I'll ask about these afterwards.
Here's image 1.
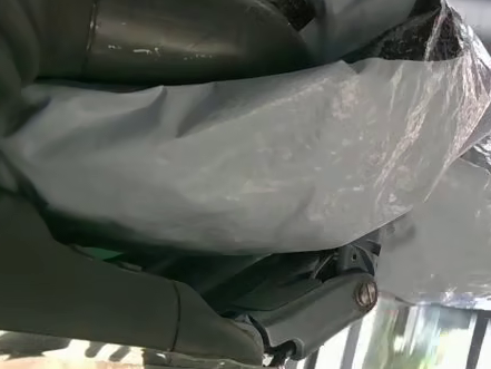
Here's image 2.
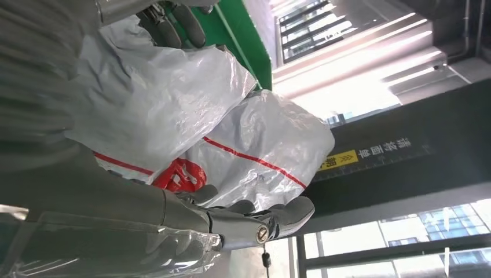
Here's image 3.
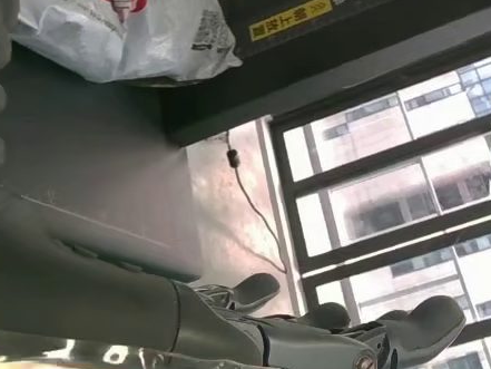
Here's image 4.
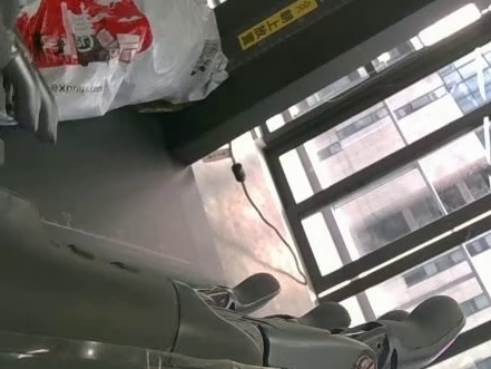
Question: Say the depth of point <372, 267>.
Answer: 2.9 meters, roughly.

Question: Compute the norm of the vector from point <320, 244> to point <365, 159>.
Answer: Just about 0.6 meters.

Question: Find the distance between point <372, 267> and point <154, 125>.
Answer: Around 2.6 meters, point to point.

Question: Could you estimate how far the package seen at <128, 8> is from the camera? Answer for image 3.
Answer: 0.4 meters.

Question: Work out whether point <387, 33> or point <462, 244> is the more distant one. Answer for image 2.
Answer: Point <387, 33>.

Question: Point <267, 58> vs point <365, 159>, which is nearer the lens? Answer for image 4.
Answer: point <267, 58>

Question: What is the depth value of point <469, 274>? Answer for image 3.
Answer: The camera is 2.5 meters from point <469, 274>.

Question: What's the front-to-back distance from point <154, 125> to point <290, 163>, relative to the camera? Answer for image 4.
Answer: It's 3.0 meters farther away.

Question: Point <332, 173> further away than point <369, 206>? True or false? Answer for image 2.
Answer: true

